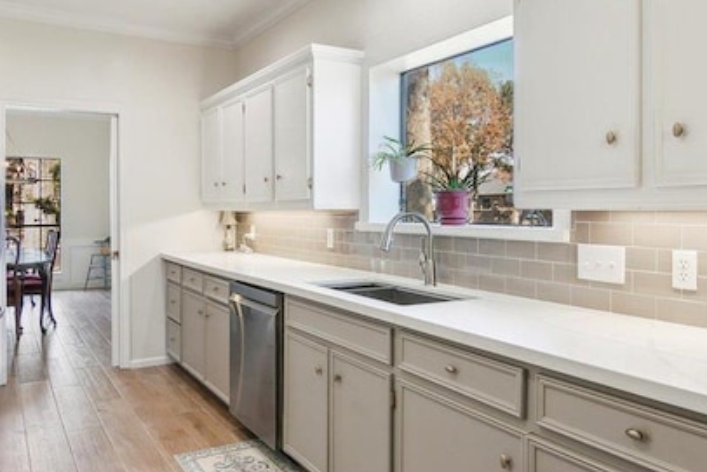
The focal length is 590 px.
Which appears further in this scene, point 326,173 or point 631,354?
point 326,173

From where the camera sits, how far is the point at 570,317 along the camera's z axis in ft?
6.76

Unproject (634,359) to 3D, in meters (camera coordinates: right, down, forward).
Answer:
(0.67, 0.30, 1.50)

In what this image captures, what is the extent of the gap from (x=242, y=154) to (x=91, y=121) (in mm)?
6053

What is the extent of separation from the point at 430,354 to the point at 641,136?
908 millimetres

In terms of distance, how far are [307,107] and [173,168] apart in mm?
1964

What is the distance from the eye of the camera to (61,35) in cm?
432

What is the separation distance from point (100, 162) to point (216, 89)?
16.6 feet

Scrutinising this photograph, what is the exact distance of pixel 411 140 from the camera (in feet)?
10.9

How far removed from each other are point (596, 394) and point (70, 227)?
29.9 feet

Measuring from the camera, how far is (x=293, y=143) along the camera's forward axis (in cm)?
352

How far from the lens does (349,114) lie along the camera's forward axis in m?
3.38

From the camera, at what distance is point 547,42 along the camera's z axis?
1976mm

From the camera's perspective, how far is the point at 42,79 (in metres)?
4.26

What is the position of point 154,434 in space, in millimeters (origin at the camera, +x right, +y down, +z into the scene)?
(-1154, 1141, 3375)

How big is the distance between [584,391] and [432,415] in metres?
0.62

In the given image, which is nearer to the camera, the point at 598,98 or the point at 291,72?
the point at 598,98

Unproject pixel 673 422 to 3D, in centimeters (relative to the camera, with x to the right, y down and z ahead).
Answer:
(67, 39, 132)

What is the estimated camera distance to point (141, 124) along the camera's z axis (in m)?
4.70

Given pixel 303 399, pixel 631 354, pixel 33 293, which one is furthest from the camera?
pixel 33 293

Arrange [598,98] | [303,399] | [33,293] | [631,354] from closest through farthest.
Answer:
[631,354] < [598,98] < [303,399] < [33,293]

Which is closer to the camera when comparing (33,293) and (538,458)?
(538,458)

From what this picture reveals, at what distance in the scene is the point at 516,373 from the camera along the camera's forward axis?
66.0 inches
